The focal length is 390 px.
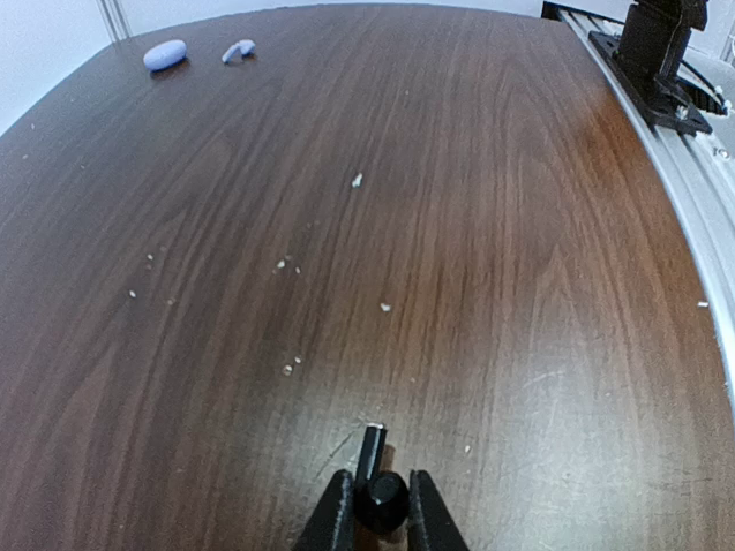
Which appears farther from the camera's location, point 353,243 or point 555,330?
point 353,243

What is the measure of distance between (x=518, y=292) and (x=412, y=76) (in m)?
0.198

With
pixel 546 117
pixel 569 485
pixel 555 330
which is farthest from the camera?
pixel 546 117

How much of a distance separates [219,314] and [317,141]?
0.394 feet

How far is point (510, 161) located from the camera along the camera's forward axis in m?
0.199

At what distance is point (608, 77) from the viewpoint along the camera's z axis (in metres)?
0.274

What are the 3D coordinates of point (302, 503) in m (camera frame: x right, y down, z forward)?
(-0.021, 0.072, 0.108)

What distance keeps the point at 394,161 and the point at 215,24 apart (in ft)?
1.369

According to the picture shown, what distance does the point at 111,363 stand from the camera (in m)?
0.140

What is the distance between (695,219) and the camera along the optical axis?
168 millimetres

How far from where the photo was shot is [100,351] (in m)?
0.144

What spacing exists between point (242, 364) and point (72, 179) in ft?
0.745

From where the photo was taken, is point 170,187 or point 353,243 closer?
point 353,243

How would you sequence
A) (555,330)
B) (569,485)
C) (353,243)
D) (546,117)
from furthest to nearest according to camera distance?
(546,117), (353,243), (555,330), (569,485)

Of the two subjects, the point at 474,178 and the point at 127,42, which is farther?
the point at 127,42

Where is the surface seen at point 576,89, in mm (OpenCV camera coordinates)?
(164, -149, 254)

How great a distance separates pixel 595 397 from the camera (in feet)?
0.393

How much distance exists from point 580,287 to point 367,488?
121 mm

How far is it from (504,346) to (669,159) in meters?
0.198

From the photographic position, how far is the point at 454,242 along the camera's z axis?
0.166 metres

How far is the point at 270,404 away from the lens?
0.129 metres

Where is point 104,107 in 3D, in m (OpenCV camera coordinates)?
(-0.263, -0.169, 0.304)

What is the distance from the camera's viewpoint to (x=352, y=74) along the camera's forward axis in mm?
273
